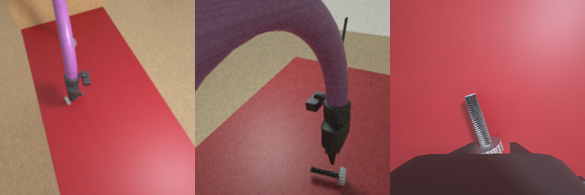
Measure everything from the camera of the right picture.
### Give me the range from the camera to the bolt located at (482, 128). Answer in a sentence.
From the viewpoint of this photo, the bolt located at (482, 128) is 7 inches away.

### Give me the range from the camera to point (479, 5). Answer in a sentence.
From the viewpoint of this photo, point (479, 5) is 7 inches away.

### Give me the range from the camera to point (540, 9). Answer in a sentence.
From the viewpoint of this photo, point (540, 9) is 7 inches away.

### Give me the range from the camera to point (551, 103). Answer in a sentence.
From the viewpoint of this photo, point (551, 103) is 8 inches away.

